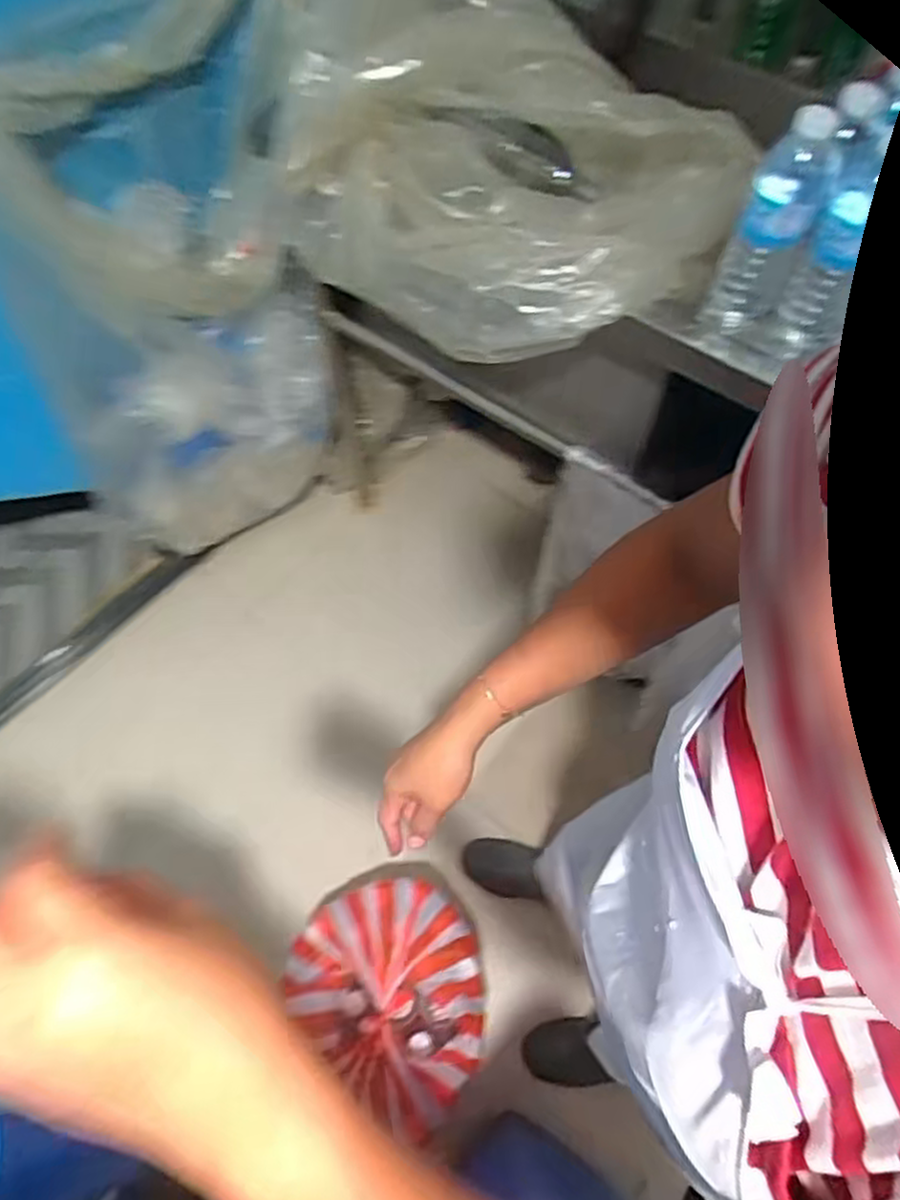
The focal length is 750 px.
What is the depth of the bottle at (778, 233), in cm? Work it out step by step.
Opposite edges: (827, 104), (721, 336)
Real size ~ 24.5 cm
Size in pixels = sqrt((827 - 721)**2 + (336 - 104)**2) = 255 px
Distance from the camera = focal length * real size / size in pixels = 750 * 24.5 / 255 = 72.1 cm
